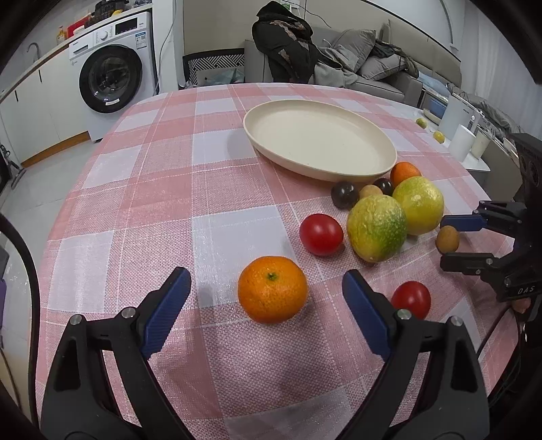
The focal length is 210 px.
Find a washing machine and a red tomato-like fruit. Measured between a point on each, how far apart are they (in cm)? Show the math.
Washing machine: at (117, 83), depth: about 96.8 cm
Red tomato-like fruit: at (320, 233), depth: about 13.5 cm
Difference across the image: about 143.1 cm
Depth difference = 96.8 - 13.5 = 83.3 cm
Total distance = sqrt(difference across the image^2 + depth difference^2) = sqrt(143.1^2 + 83.3^2) = 165.6 cm
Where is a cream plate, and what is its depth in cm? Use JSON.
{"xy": [320, 141], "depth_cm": 25.3}
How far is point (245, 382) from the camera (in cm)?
8.8
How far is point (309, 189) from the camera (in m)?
0.20
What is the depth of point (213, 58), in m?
1.35
